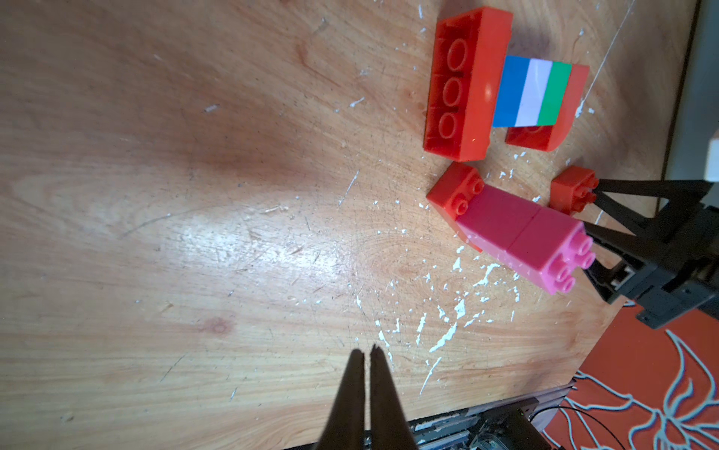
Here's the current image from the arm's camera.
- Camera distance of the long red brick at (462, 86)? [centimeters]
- around 12.5 cm
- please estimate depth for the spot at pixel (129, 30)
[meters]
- around 0.085 m
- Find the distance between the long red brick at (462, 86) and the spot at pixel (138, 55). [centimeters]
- around 13.4 cm
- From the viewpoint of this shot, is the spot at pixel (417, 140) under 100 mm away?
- no
